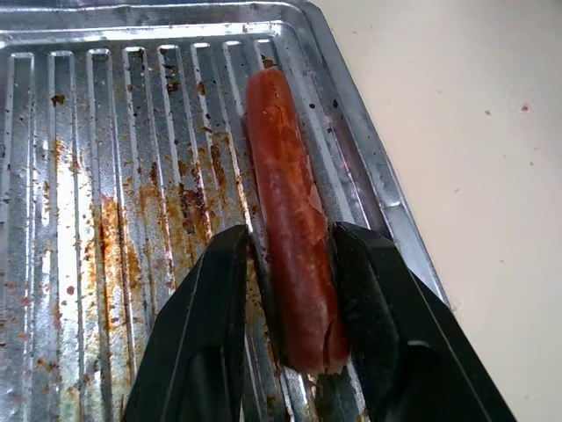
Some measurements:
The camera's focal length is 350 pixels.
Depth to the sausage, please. 86 mm
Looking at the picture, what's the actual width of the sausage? 16 mm
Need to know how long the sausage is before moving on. 90 mm
